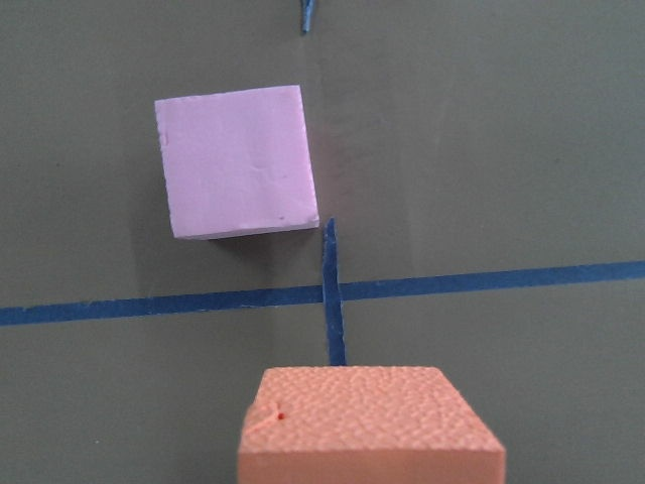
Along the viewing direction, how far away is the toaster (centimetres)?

I can't tell, because I don't see any toaster.

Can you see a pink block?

Yes.

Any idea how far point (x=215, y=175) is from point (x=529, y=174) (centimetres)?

17.3 centimetres.

